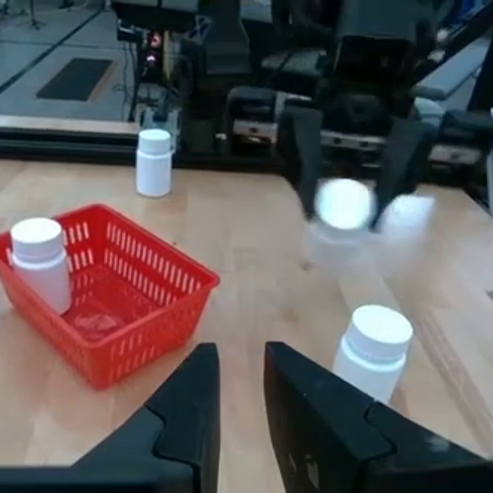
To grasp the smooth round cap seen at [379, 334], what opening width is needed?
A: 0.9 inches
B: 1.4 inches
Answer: B: 1.4 inches
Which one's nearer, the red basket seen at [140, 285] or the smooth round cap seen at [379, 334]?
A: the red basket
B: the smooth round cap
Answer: B: the smooth round cap
